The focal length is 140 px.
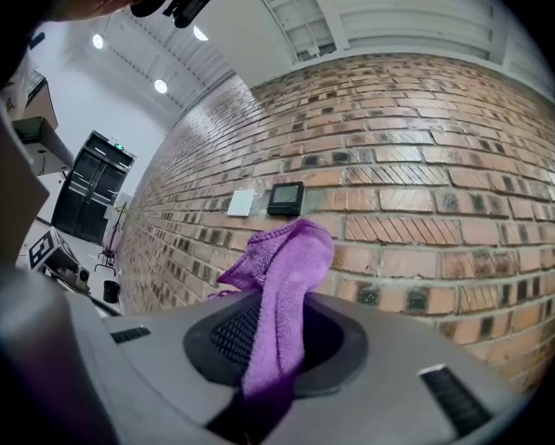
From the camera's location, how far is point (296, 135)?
1.405 ft

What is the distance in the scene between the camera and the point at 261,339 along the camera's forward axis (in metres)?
0.074

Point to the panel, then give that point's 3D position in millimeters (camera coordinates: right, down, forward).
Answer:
(285, 197), at (21, -62, 347)

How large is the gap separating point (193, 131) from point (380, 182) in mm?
1817

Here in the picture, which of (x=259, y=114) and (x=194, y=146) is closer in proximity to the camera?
(x=259, y=114)

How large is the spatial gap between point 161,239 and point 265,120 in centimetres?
89.8

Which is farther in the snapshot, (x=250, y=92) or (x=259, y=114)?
(x=250, y=92)

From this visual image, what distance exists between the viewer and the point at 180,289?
0.475m

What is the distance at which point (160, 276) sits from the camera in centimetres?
60.7

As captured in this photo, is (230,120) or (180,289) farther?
(230,120)

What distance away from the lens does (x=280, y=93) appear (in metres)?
0.617

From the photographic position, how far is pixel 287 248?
104 millimetres

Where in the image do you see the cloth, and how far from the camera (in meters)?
(282, 281), 0.094 meters

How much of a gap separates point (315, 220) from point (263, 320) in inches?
9.85

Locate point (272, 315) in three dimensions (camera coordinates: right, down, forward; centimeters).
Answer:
(-0.3, 6.0, 8.2)

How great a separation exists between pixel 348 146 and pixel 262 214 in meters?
0.296

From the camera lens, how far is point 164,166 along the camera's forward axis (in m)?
1.503

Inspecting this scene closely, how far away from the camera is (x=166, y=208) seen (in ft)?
2.725

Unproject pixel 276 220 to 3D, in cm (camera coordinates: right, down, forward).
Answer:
(-0.2, -0.6, 35.4)
